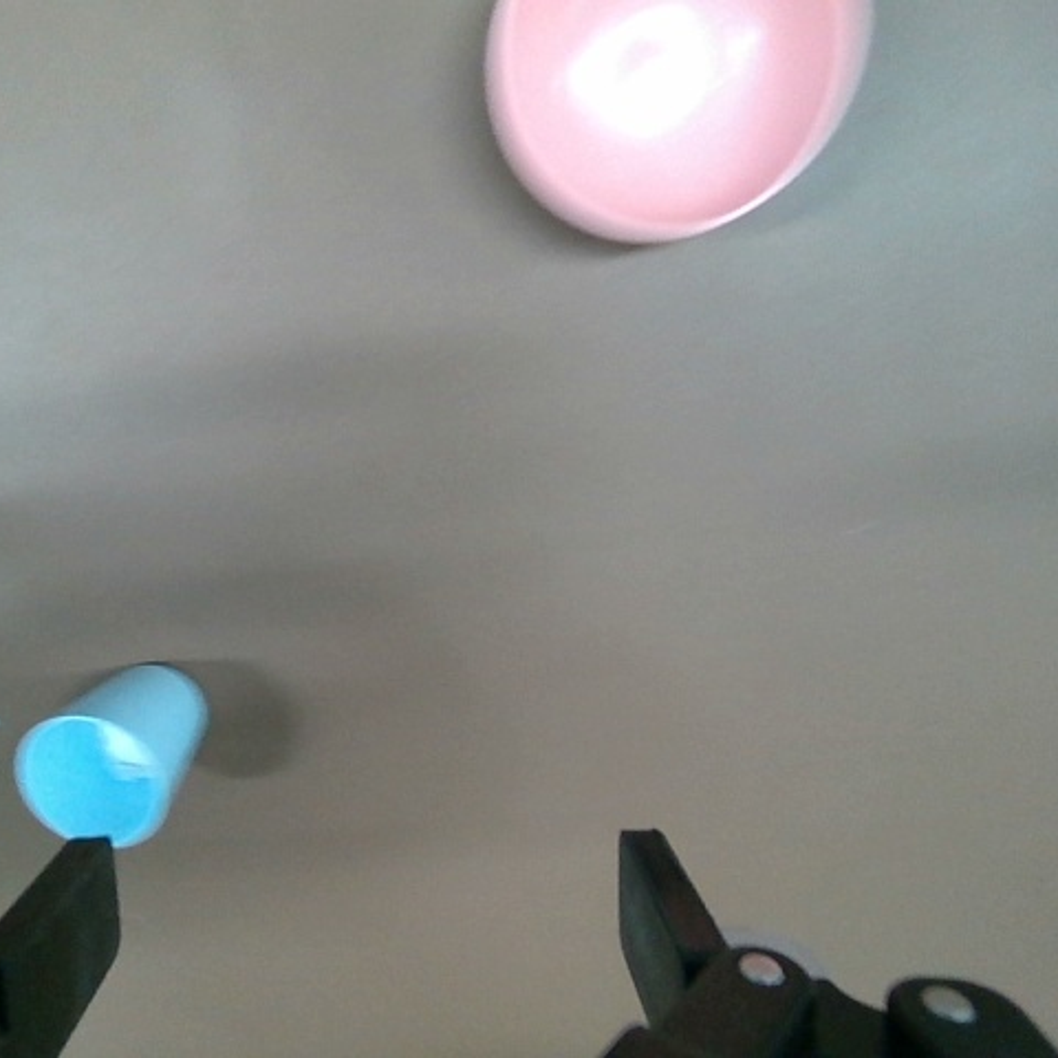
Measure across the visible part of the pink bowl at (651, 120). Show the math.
Actual span ~ 13.2 cm
Edge pixels: (492, 121), (838, 121)
Apparent span = 838 - 492 = 346 px
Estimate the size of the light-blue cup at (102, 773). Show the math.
Actual span ~ 10.1 cm
Edge pixels: (37, 816), (206, 708)
Apparent span = sqrt((206 - 37)**2 + (816 - 708)**2) = 201 px
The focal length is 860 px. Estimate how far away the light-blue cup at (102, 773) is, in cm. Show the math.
Depth = focal length * actual span / apparent span = 860 * 10.1 / 201 = 43.2 cm
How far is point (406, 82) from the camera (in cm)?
38.1
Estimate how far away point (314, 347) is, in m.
0.423
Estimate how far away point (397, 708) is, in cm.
47.9
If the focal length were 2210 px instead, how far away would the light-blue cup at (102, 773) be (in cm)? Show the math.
Depth = focal length * actual span / apparent span = 2210 * 10.1 / 201 = 111.0 cm
